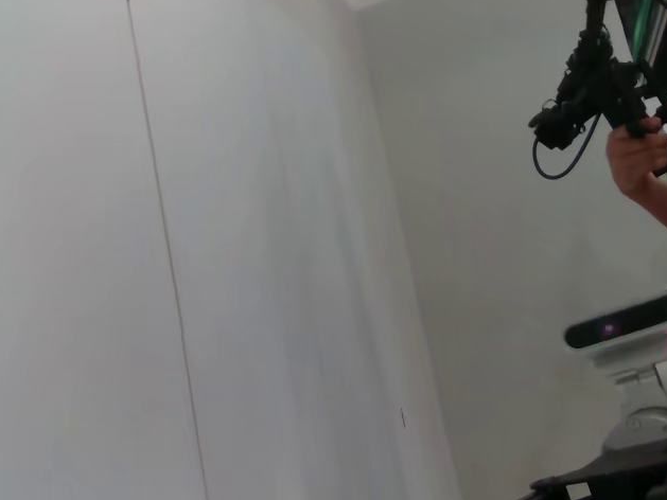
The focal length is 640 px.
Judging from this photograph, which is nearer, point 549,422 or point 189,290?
point 189,290

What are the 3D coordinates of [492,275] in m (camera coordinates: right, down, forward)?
(0.414, 0.068, 1.691)

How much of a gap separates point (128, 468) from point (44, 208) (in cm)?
25.0

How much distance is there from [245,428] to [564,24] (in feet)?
4.597

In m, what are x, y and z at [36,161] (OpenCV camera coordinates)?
(-0.267, -0.080, 0.583)

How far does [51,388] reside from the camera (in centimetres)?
53.7

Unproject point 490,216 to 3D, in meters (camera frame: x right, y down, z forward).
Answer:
(0.413, -0.088, 1.711)

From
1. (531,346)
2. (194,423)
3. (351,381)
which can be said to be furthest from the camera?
(531,346)

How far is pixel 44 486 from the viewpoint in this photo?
50.8 cm

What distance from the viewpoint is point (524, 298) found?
5.447ft

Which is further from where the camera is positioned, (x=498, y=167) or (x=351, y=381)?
(x=498, y=167)

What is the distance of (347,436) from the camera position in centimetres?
107.9

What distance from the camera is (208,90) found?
91.7cm

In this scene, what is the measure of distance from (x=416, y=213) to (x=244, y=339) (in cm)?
102.0

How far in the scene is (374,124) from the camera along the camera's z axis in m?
1.769

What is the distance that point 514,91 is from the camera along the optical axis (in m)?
1.725

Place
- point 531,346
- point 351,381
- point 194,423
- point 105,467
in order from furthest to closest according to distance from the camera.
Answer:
point 531,346
point 351,381
point 194,423
point 105,467

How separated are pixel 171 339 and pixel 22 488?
0.767 feet

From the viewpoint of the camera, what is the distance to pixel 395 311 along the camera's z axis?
151.2 cm

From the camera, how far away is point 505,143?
1719 mm

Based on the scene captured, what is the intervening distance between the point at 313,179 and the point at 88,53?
1.893ft

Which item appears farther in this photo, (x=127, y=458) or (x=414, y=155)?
(x=414, y=155)

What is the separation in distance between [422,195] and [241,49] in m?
0.838
